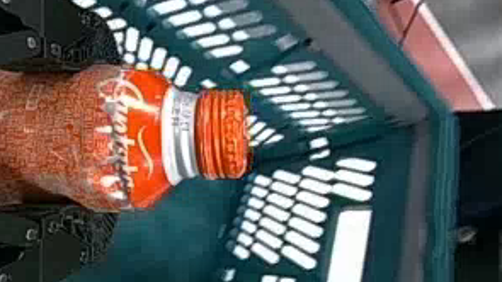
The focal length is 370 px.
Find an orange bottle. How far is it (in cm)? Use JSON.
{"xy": [92, 136], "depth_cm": 13.1}
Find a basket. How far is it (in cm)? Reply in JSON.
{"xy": [216, 11], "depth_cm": 25.4}
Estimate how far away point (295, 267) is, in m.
0.32
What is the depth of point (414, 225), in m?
0.26
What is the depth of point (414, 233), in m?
0.26
